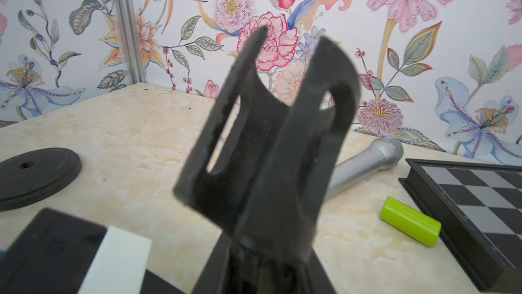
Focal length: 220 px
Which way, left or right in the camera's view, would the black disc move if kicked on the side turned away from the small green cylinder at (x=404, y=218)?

Right

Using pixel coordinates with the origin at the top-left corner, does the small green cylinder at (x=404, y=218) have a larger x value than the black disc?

Yes

